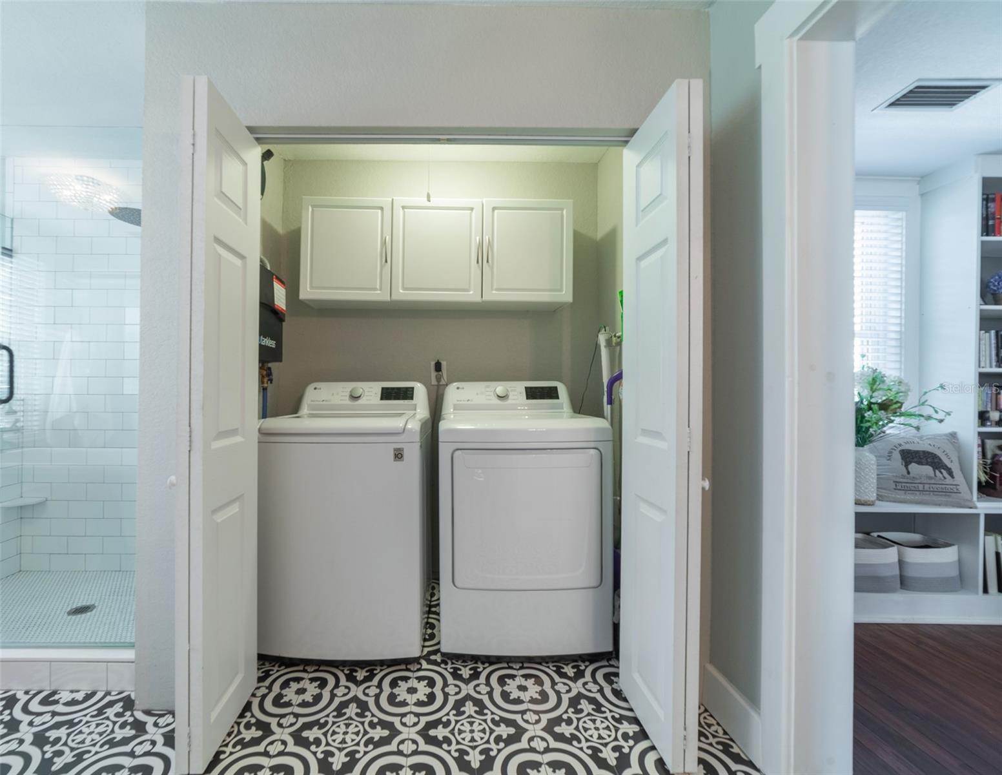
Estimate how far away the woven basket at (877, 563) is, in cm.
249.0
